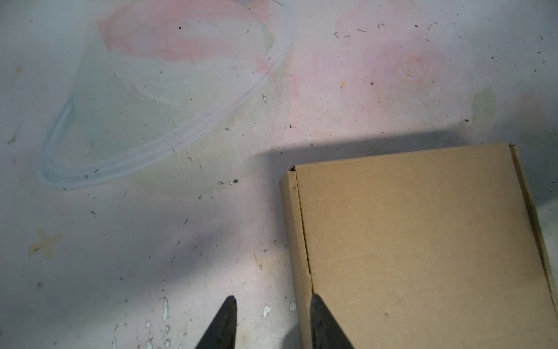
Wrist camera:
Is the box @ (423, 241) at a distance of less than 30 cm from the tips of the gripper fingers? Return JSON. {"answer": true}
